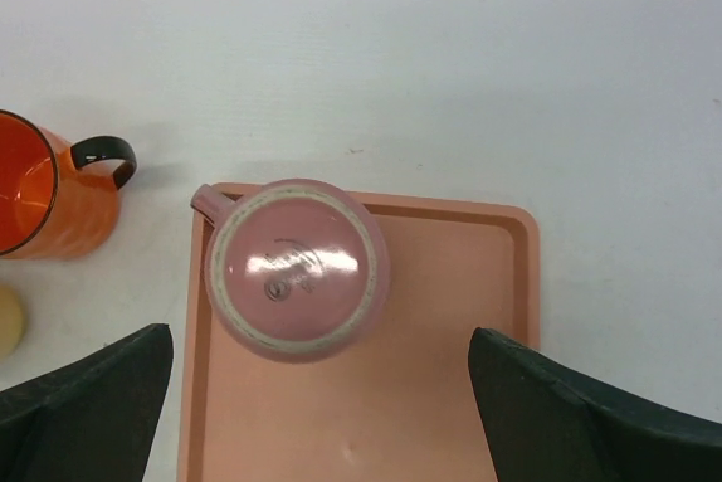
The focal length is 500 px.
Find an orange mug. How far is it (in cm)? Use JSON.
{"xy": [18, 193], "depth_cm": 36.0}
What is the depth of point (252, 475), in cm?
34.4
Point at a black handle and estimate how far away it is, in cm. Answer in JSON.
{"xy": [96, 149], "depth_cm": 29.5}
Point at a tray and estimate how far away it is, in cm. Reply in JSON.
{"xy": [341, 467], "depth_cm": 34.1}
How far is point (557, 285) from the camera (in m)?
0.35
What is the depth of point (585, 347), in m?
0.34
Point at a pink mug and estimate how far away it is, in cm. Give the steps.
Pixel: (297, 266)
Endpoints: (286, 179), (299, 362)
Size in pixels = √((299 - 286)² + (362 - 179)²) = 183 px
Physical size ≈ 8.3 cm
Depth = focal length × physical size / size in pixels = 500 × 8.3 / 183 = 22.7 cm
